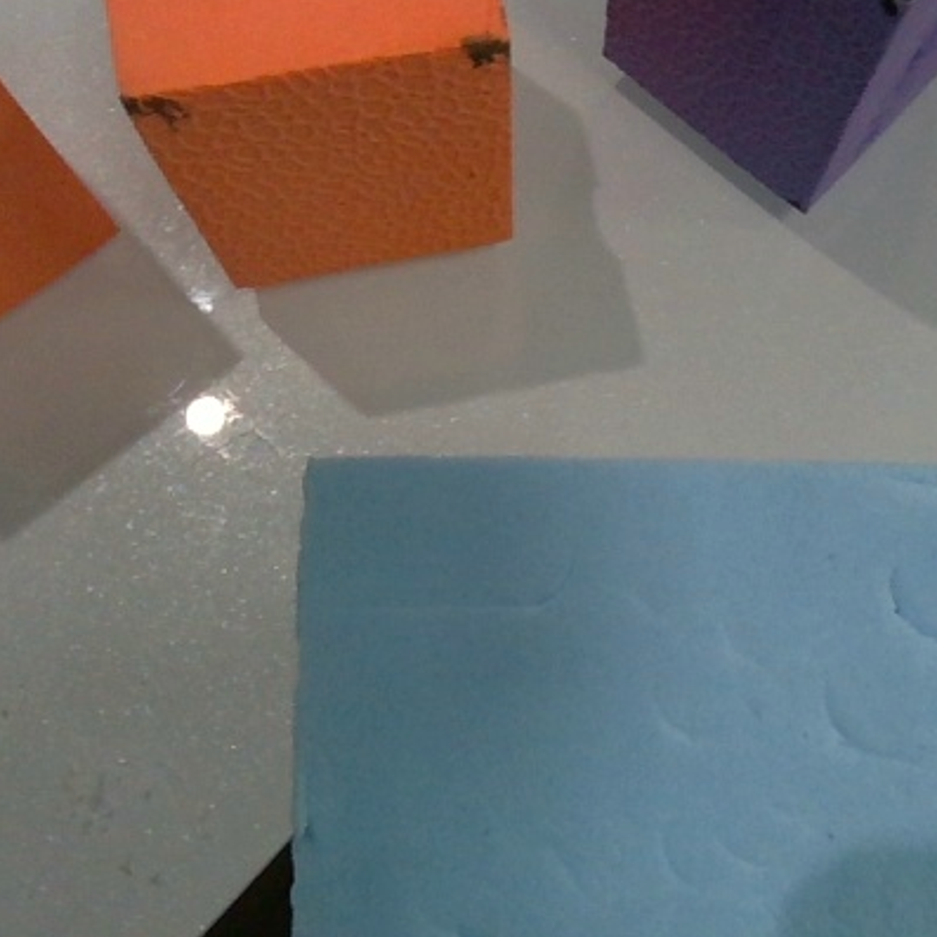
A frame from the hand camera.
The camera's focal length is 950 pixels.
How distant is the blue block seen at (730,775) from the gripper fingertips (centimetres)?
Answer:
roughly 4.0 centimetres
